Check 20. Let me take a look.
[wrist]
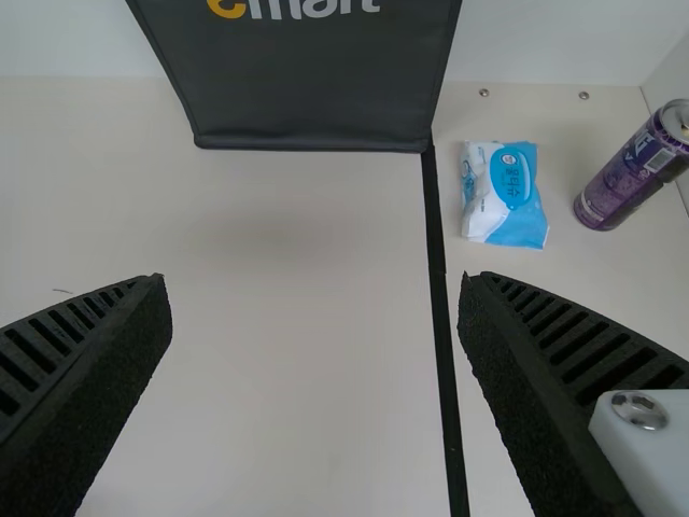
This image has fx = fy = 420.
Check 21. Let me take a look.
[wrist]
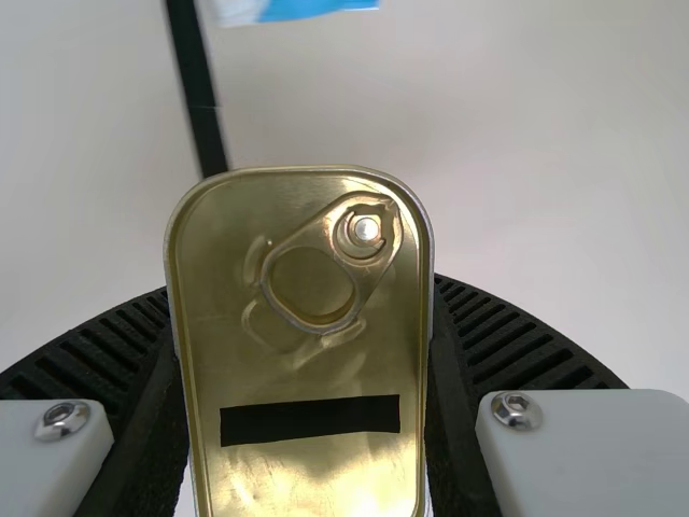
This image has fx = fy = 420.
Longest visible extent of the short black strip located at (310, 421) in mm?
approximately 38 millimeters
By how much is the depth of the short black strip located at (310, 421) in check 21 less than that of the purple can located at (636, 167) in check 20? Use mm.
312 millimeters
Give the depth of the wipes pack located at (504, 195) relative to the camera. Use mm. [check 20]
approximately 453 millimeters
